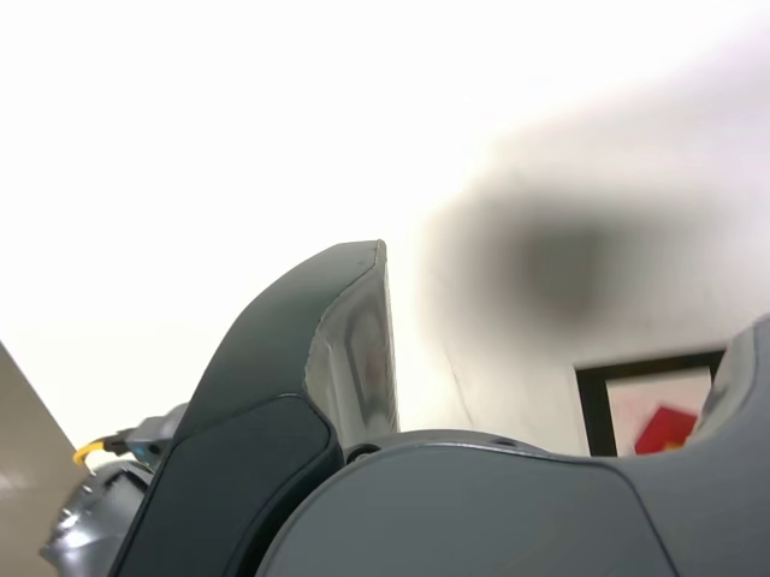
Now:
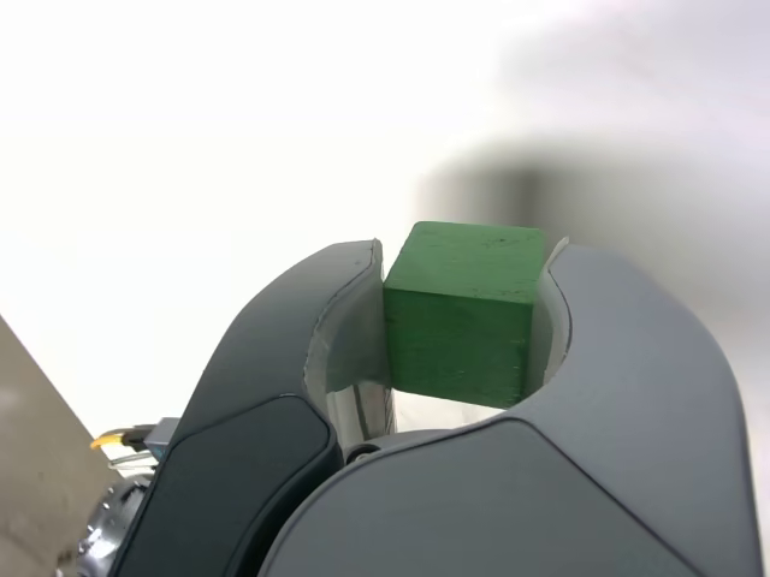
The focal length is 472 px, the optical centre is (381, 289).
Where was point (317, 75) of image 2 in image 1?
[274, 20]
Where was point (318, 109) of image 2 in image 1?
[278, 55]
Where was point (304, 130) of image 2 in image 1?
[267, 78]
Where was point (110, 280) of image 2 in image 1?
[90, 265]
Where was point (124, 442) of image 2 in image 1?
[106, 447]
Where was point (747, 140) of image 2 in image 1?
[691, 31]
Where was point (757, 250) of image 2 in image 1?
[723, 149]
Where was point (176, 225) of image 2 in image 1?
[151, 195]
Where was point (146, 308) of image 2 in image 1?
[125, 292]
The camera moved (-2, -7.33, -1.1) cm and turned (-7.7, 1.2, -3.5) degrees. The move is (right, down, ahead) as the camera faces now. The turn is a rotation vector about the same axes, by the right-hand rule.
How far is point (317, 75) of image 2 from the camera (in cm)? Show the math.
Match in image 1: (274, 20)
Lens distortion: small
Without the rotation = (274, 20) rotated by (7.7, -1.2, 3.5) degrees = (273, -80)
Disparity in y = -80 - 75 = -155 px
Pixels from centre = -80 - 289 = -369 px
Depth = (focal length * move down - pixels from centre * move ahead) / disparity = (472 * (-7.33) - (-369) * (-1.1)) / (-155) = (-3459.76 - 405.9) / (-155) = -3865.66 / (-155) = 24.9 cm
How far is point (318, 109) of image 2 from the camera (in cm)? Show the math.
Match in image 1: (278, 55)
Lens distortion: small
Without the rotation = (278, 55) rotated by (7.7, -1.2, 3.5) degrees = (276, -39)
Disparity in y = -39 - 109 = -148 px
Pixels from centre = -39 - 289 = -328 px
Depth = (focal length * move down - pixels from centre * move ahead) / disparity = (472 * (-7.33) - (-328) * (-1.1)) / (-148) = (-3459.76 - 360.8) / (-148) = -3820.56 / (-148) = 25.8 cm
